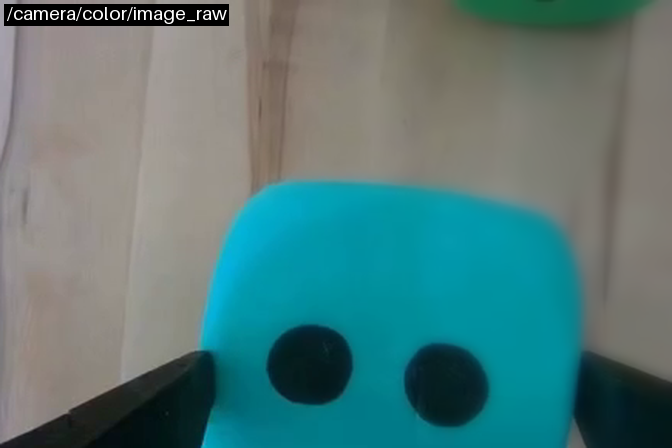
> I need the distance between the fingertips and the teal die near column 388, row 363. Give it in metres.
0.003
